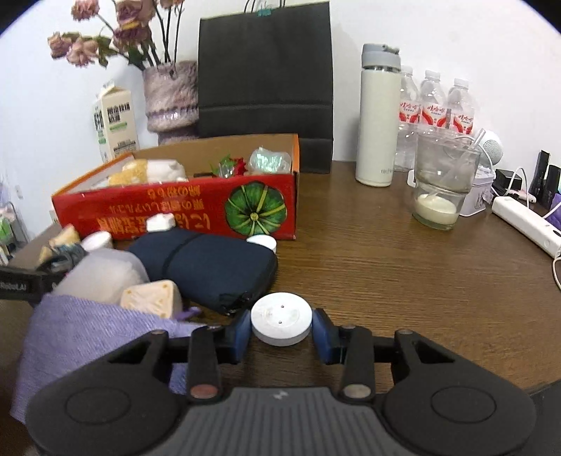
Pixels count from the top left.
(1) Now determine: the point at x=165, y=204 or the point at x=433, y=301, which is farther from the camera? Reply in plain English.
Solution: The point at x=165, y=204 is further away.
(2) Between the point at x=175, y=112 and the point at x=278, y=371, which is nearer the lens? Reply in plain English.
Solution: I'd say the point at x=278, y=371.
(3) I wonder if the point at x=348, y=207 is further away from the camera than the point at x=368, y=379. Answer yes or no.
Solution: yes
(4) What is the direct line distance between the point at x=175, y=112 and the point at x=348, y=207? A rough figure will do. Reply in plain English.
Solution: The distance is about 391 mm.
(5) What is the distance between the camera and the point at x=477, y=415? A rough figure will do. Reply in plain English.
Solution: The depth is 37 mm.
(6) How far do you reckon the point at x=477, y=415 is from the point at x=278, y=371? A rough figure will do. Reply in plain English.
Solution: approx 122 mm
